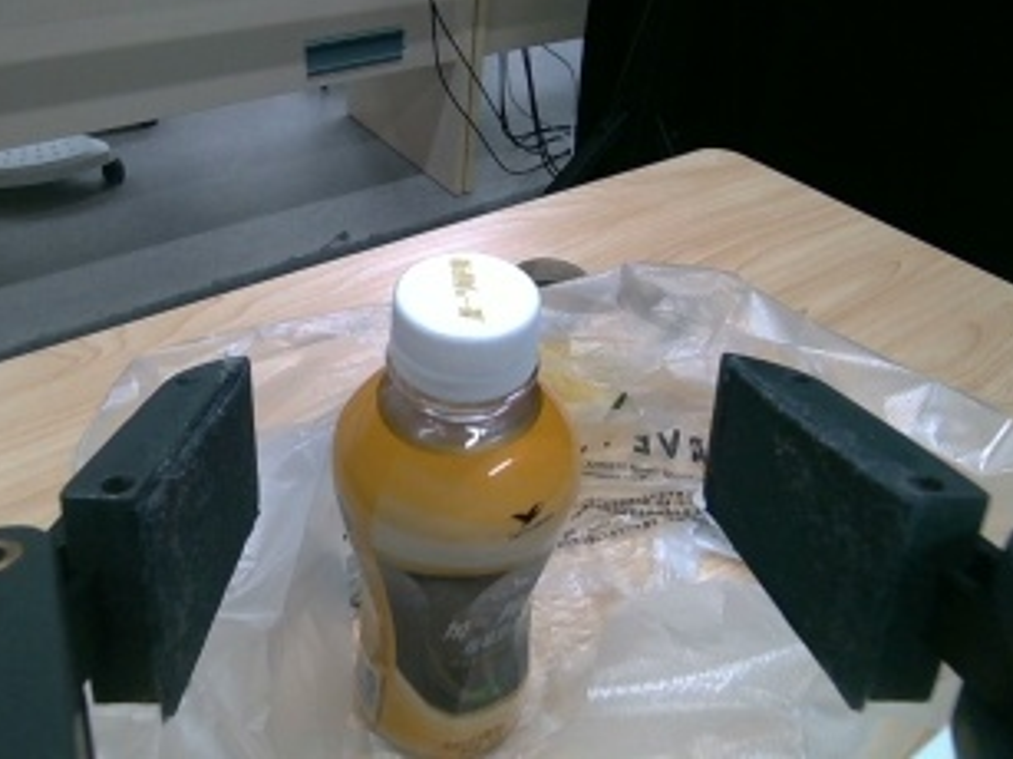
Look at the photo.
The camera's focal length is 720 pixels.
To fit around the white cap, the fingers should spread 2.8cm.
The distance between the lens and the bottle is 14.8cm.
